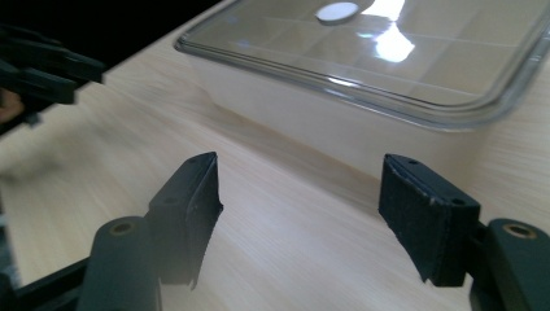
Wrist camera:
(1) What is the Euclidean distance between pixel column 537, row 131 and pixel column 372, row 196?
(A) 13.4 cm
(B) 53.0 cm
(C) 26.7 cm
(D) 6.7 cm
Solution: (A)
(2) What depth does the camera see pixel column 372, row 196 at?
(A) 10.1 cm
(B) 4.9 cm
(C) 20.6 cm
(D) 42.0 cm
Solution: (C)
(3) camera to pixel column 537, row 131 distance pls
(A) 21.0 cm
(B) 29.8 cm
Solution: (A)
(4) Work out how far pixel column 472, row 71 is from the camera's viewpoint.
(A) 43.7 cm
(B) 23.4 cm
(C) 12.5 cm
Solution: (B)
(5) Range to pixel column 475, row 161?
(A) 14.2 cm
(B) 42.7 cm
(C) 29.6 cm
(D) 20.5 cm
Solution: (D)
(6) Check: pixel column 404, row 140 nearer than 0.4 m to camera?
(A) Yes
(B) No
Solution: (A)
